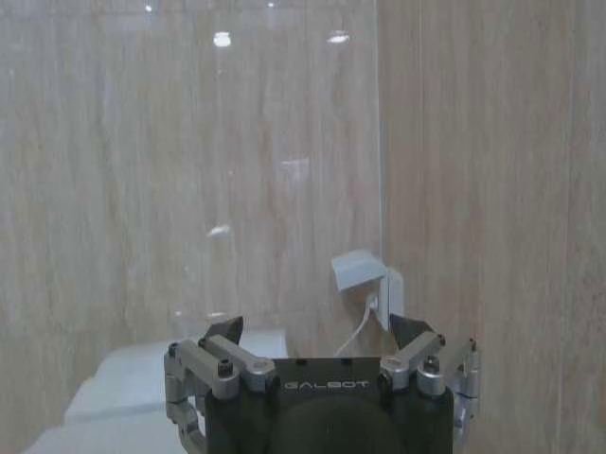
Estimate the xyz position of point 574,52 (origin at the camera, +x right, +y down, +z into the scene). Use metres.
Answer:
(0.244, -0.121, 0.275)

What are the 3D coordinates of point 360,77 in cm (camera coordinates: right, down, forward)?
(14.2, -29.5, 78.0)

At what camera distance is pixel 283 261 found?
2.648ft

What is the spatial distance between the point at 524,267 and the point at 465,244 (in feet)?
0.356

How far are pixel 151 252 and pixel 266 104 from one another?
1.337ft

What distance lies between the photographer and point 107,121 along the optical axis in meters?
0.751

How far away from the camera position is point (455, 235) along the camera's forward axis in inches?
18.40

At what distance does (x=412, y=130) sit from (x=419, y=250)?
177 millimetres

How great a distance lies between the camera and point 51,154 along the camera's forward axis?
75.1 centimetres

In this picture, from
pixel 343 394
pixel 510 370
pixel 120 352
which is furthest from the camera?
pixel 120 352

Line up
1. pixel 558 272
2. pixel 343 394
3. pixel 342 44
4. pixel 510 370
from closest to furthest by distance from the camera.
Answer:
1. pixel 343 394
2. pixel 558 272
3. pixel 510 370
4. pixel 342 44

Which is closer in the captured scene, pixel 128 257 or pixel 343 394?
pixel 343 394

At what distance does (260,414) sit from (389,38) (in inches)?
28.77

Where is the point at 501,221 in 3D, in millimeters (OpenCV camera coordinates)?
(240, -9, 371)

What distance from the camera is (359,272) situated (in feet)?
2.233

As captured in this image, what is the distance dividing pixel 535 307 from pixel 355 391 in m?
0.297

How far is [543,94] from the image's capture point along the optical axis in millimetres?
307

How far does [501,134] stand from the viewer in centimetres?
36.6

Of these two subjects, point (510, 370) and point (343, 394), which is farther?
point (510, 370)

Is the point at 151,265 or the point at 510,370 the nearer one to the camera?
the point at 510,370

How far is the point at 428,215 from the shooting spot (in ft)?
1.817

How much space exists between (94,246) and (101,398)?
343mm

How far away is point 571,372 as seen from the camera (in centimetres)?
28.5
